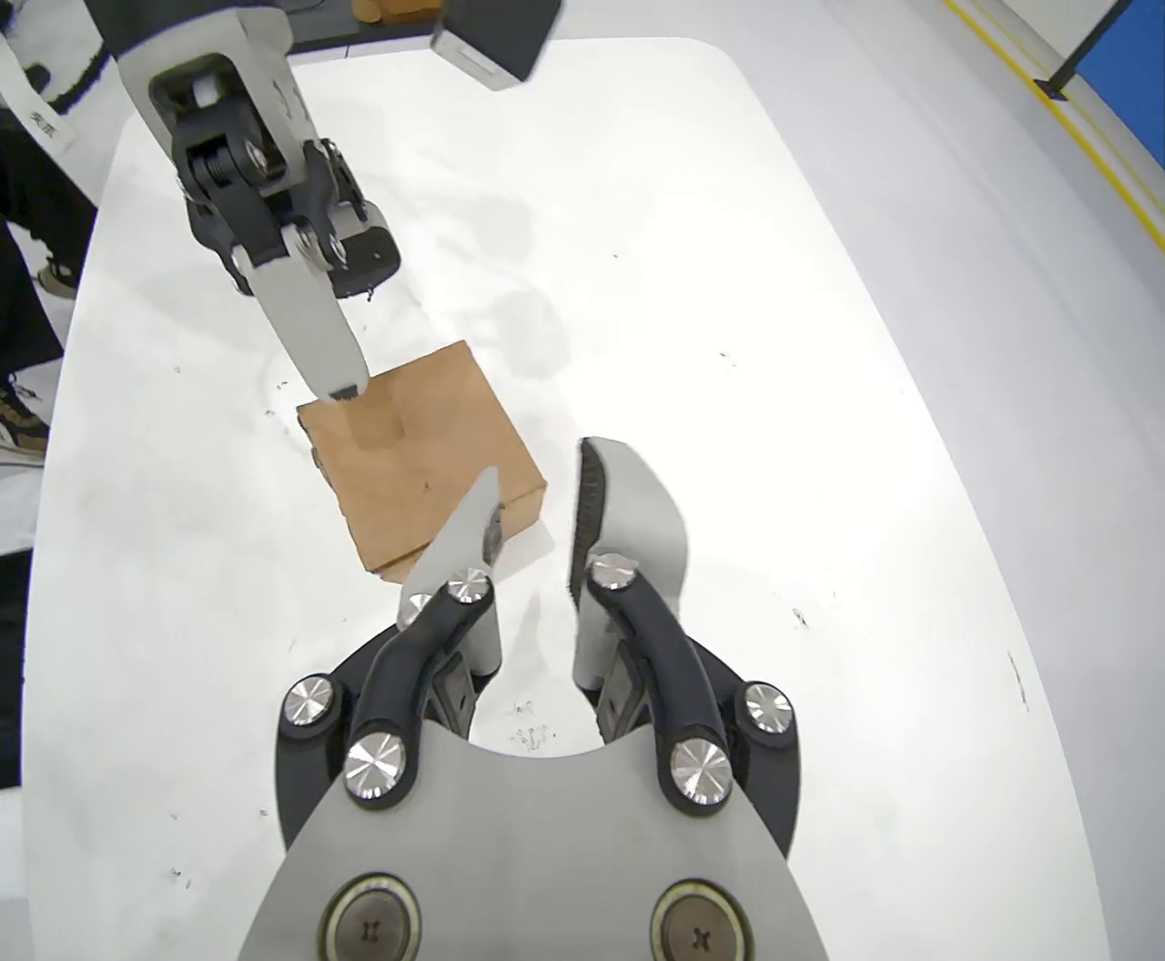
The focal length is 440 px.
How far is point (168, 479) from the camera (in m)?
0.26
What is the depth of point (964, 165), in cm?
135.7
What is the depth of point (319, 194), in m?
0.14
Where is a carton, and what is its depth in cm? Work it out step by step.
Position in the image: (426, 463)
Edge pixels: (338, 500), (512, 425)
Span in the image = √((512 − 338)² + (500 − 425)²) = 189 px
True span ≈ 7.7 cm
Depth = focal length × true span / span in the image = 440 × 7.7 / 189 = 17.9 cm
